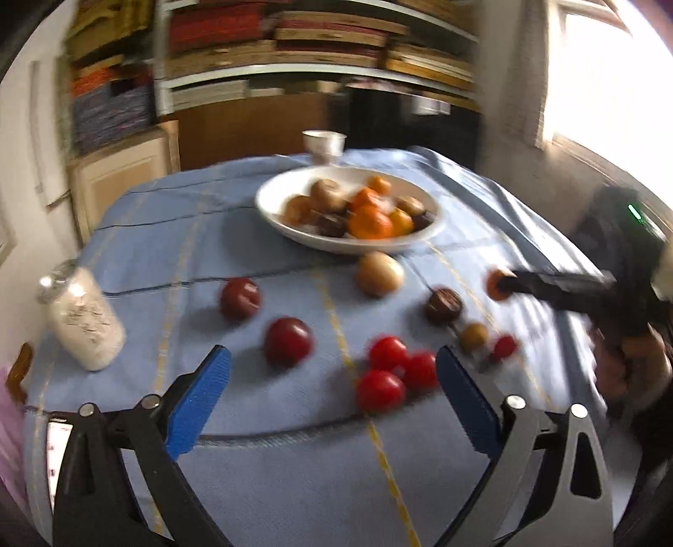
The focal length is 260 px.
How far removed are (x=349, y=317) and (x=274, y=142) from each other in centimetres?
122.8

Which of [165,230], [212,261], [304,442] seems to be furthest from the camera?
[165,230]

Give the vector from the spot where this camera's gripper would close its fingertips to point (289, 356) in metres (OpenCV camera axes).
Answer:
(-0.030, 0.020, 0.043)

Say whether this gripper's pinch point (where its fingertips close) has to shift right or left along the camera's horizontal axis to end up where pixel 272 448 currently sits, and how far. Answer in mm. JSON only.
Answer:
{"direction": "left", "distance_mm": 39}

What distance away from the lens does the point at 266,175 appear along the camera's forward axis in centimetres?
50.2

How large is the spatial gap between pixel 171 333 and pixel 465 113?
176.6cm

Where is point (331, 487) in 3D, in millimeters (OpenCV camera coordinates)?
(-1, 131, 123)

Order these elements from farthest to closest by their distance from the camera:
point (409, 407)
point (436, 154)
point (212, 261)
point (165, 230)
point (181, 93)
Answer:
point (181, 93), point (436, 154), point (165, 230), point (212, 261), point (409, 407)

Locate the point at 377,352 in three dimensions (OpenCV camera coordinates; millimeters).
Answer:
(33, 54, 180)

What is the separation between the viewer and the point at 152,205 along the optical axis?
396 millimetres

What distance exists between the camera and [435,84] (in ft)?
3.868

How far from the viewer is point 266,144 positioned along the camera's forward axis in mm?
1164

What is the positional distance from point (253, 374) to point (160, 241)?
256mm

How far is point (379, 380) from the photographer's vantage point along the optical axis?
0.158 m

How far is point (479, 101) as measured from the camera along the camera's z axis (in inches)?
49.40

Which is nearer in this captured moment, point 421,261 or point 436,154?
point 421,261

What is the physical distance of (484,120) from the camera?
1.287 meters

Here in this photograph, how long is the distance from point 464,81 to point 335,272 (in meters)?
1.762

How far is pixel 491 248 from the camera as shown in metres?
0.337

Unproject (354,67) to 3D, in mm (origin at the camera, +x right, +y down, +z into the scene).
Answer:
(118, -1120, 1044)

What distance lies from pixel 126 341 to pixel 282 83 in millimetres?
1419

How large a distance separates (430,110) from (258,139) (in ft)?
3.182

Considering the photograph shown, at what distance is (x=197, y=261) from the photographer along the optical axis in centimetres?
27.8

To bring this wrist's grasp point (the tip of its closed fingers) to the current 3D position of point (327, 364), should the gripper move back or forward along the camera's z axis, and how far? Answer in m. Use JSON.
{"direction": "forward", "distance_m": 0.065}

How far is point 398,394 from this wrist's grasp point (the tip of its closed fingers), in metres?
0.065

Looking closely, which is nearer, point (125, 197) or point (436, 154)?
point (125, 197)
